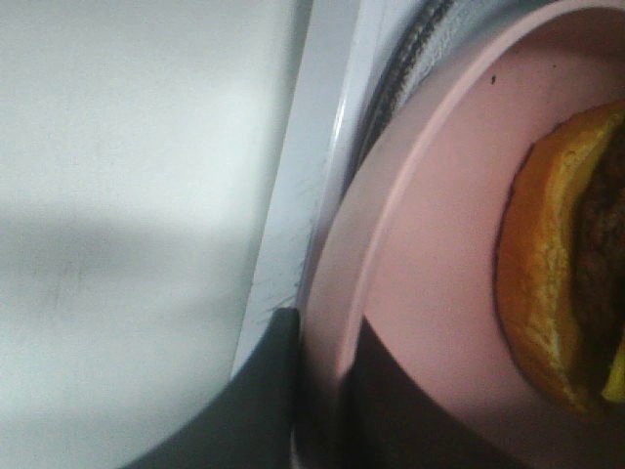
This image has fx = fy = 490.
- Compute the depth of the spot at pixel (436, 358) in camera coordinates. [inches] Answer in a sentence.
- The camera is separated from the spot at pixel (436, 358) by 6.0 inches.
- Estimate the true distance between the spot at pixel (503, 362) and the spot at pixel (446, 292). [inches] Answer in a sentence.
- Going straight from the spot at pixel (503, 362) to the spot at pixel (446, 292) covers 1.5 inches.
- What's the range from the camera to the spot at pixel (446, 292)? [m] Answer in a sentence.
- The depth of the spot at pixel (446, 292) is 0.153 meters.
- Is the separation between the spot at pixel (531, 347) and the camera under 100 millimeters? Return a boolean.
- False
